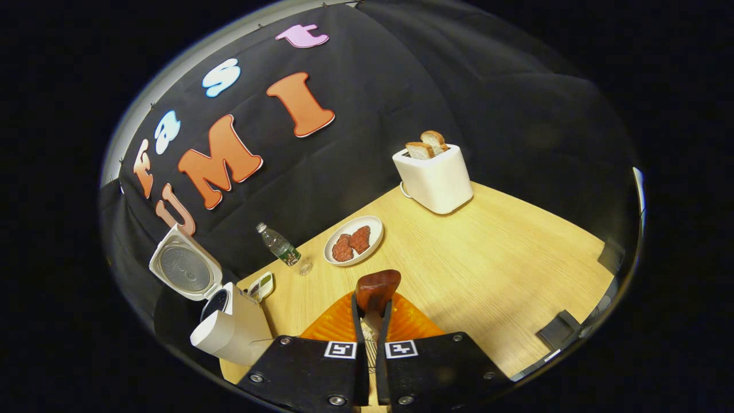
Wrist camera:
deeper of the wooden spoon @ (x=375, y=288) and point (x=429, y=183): Point (x=429, y=183)
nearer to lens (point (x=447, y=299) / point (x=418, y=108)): Point (x=447, y=299)
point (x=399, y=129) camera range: 67cm
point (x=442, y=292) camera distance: 26cm
